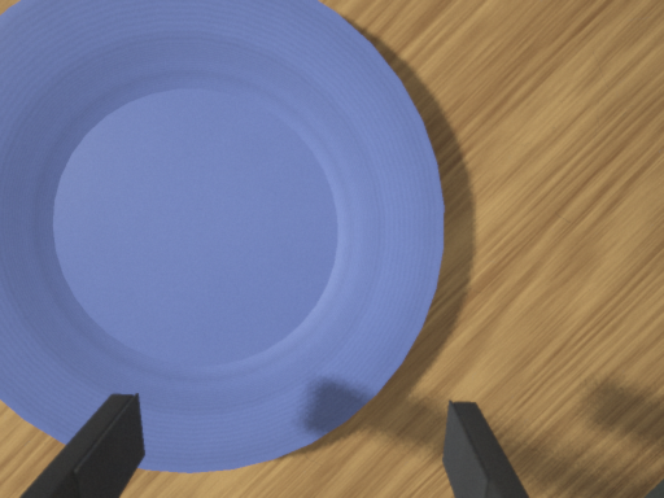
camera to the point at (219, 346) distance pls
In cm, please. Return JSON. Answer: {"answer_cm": 18.1}
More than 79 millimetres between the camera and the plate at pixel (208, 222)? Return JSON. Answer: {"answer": true}
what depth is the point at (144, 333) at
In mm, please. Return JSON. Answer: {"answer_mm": 177}
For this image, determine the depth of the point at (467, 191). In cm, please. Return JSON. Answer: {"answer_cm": 18.6}
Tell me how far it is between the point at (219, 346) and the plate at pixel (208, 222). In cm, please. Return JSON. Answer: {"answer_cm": 5.7}
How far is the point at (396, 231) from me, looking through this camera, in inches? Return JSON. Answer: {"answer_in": 6.9}
